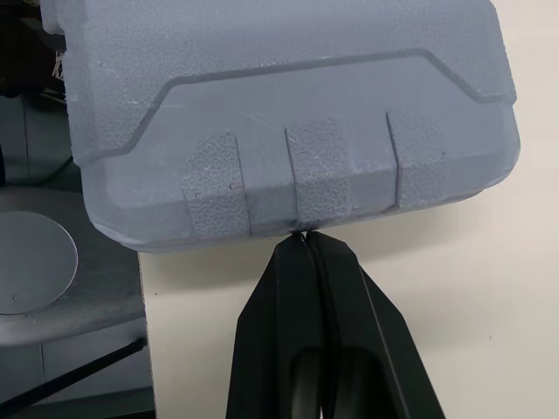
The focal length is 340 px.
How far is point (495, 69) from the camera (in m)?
0.09
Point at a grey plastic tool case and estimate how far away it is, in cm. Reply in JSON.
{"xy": [230, 120], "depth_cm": 8.0}
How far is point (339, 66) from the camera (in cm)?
8.4
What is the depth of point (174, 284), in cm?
11.3
